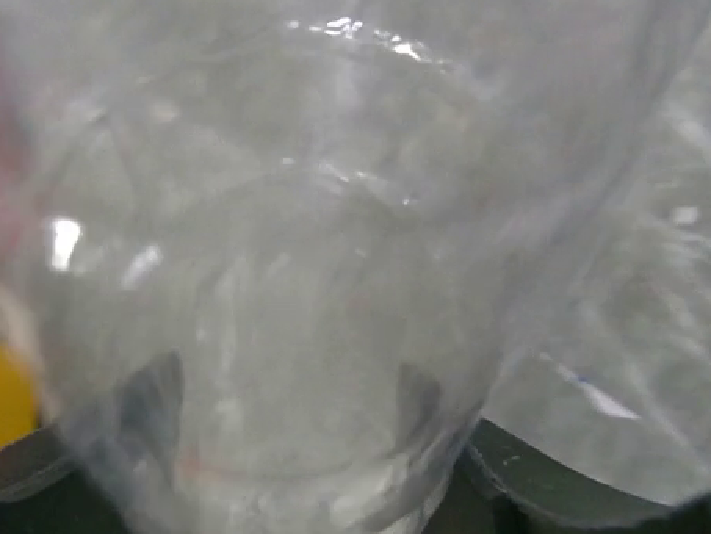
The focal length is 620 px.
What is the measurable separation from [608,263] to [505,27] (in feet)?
0.412

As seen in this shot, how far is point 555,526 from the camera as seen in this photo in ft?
0.198

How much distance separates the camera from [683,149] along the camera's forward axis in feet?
0.920

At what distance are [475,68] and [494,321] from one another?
0.124m

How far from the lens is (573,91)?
302mm

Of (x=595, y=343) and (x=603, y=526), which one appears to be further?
(x=595, y=343)

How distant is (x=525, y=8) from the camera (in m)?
0.308

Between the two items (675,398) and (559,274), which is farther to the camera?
(559,274)

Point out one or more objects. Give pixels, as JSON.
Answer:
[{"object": "bottle", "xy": [288, 281]}]

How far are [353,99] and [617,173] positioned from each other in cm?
12.9

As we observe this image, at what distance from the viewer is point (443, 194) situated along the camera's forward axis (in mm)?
297

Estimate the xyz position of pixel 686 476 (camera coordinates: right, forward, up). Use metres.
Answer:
(0.133, 0.249, -0.085)

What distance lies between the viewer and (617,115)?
299mm

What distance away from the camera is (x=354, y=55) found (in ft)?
1.020

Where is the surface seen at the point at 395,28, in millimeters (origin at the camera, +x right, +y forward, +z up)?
(20, 314, 119)

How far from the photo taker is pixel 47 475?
3.10 inches

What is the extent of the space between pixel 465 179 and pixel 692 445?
0.150 metres
